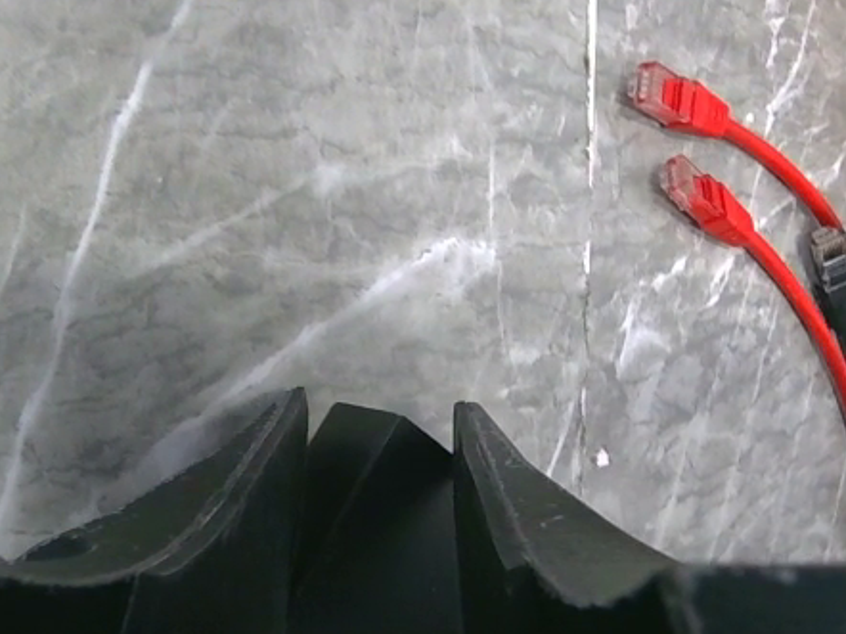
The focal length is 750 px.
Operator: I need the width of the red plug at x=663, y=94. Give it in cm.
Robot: 1.5 cm
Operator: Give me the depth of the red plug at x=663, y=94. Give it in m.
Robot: 0.215 m
